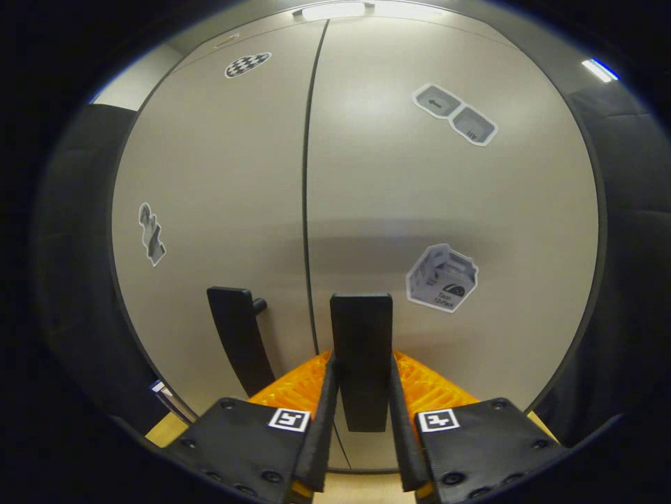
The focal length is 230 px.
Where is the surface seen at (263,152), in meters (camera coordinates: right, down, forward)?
(-0.052, -0.078, 0.137)

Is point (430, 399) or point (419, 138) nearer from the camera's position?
point (430, 399)

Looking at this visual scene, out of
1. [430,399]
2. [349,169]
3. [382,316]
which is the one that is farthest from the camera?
[349,169]

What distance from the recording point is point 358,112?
12.5cm

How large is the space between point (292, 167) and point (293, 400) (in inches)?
5.73

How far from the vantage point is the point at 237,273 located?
153 mm

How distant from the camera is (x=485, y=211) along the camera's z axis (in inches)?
4.99

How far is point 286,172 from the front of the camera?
137 mm

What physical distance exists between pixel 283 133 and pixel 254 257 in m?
0.099

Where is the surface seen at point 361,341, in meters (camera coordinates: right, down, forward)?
(0.012, 0.052, 0.107)

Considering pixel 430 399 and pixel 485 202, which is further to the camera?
pixel 485 202

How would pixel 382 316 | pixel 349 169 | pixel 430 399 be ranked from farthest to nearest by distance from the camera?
pixel 349 169 → pixel 382 316 → pixel 430 399

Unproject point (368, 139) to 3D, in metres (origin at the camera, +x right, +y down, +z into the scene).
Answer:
(0.019, -0.082, 0.127)

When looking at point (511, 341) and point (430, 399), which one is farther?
point (511, 341)

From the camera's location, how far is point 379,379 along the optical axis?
0.355 ft

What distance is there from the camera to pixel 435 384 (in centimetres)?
7.7

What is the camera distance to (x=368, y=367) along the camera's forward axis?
10.8cm

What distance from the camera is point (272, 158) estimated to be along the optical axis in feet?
0.448

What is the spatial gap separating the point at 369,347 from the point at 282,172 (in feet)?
0.427

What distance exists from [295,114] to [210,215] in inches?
4.05

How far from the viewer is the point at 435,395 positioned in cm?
6.8

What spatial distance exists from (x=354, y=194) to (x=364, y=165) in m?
0.022

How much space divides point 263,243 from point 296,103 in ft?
0.389
